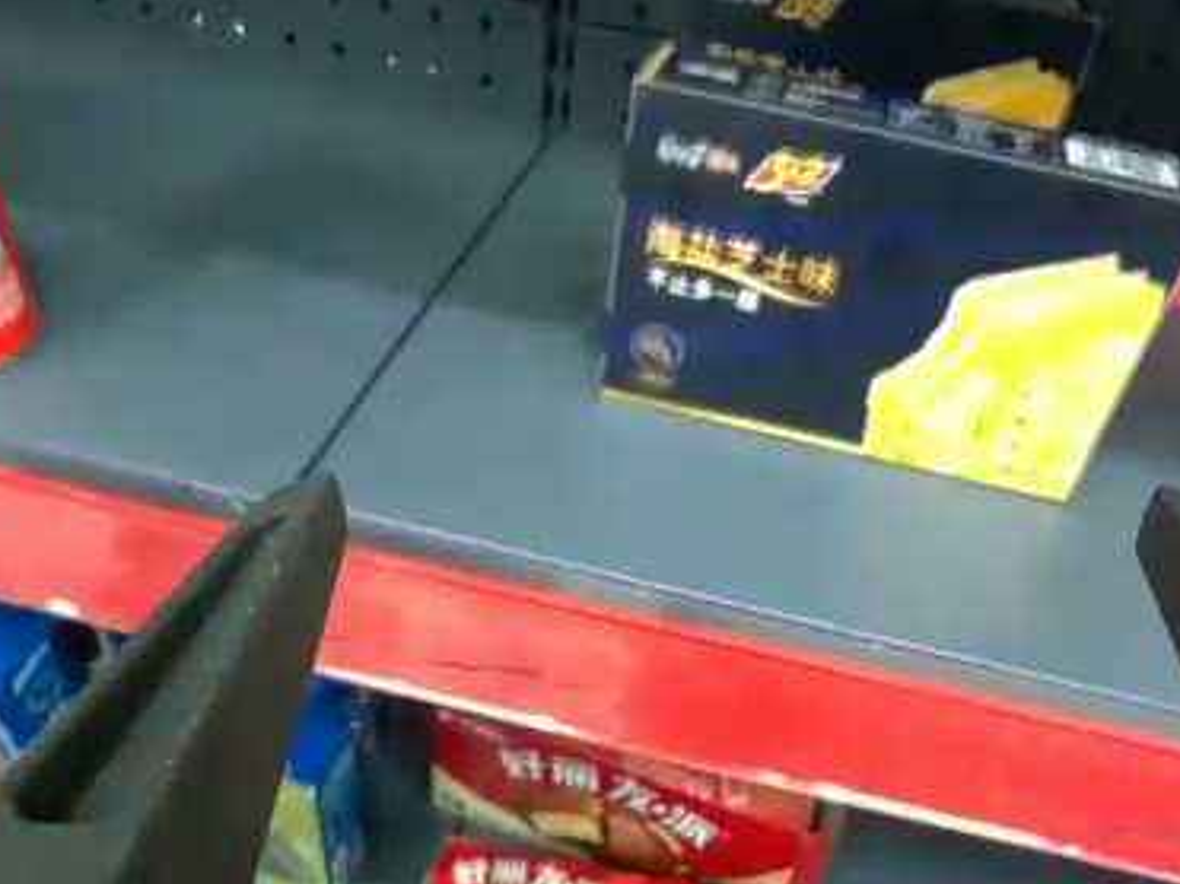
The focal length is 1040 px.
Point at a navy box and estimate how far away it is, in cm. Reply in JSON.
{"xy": [895, 268], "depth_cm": 29.7}
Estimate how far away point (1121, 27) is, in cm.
43.4
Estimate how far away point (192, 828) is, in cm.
8.2
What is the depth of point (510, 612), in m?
0.285
